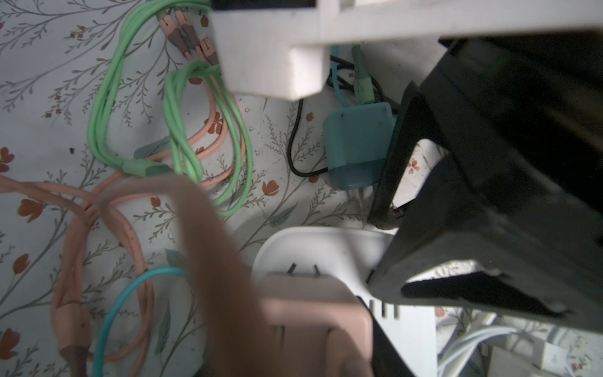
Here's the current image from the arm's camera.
Q1. What depth would a depth sensor at the camera report for the surface at (193, 307)?
Options: 13.1 centimeters | 24.3 centimeters
A1. 13.1 centimeters

Q2. Checking: how far is the surface at (281, 325) from the surface at (87, 35)?
Options: 23.9 centimeters | 11.1 centimeters
A2. 23.9 centimeters

Q3. Looking at this photo, what's the depth of the surface at (77, 187)?
Options: 24.6 centimeters | 14.1 centimeters
A3. 14.1 centimeters

